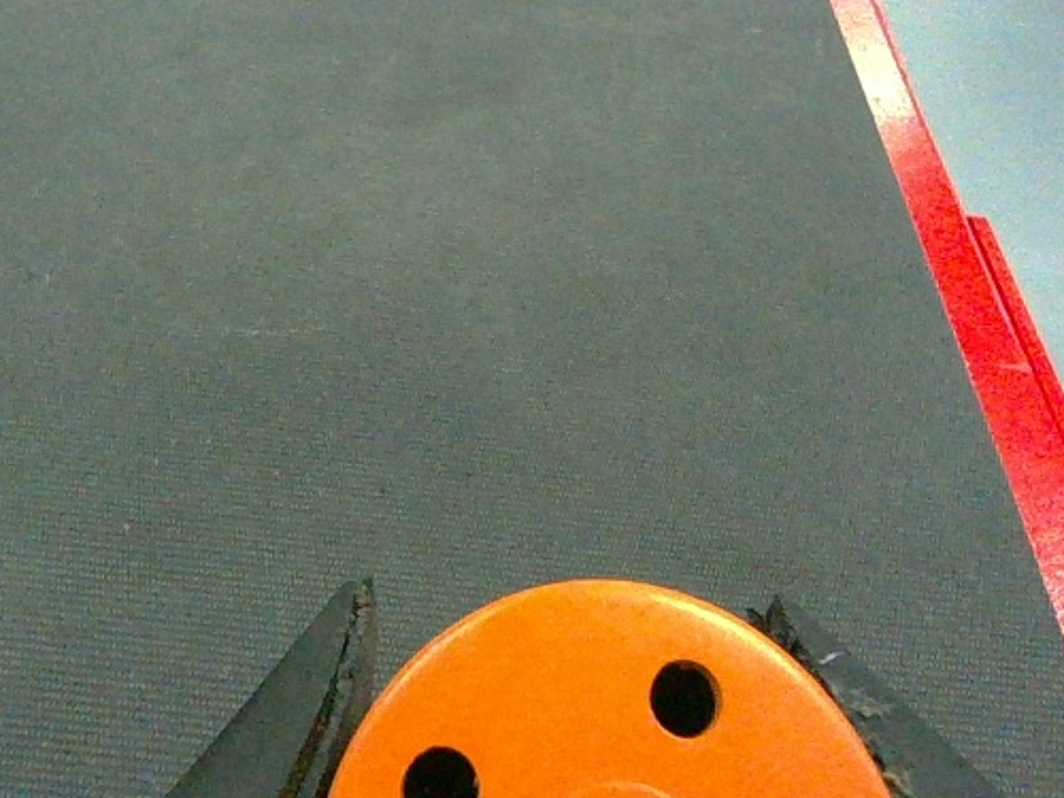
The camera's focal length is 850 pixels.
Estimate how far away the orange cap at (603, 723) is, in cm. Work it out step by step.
Actual size ≈ 4.0 cm
Opposite edges: (364, 723), (848, 723)
Size in the image = 848 - 364 = 484 px
Depth = focal length * actual size / size in the image = 850 * 4.0 / 484 = 7.0 cm
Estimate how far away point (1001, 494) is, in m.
0.291
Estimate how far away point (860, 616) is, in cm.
26.0
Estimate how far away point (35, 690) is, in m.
0.232
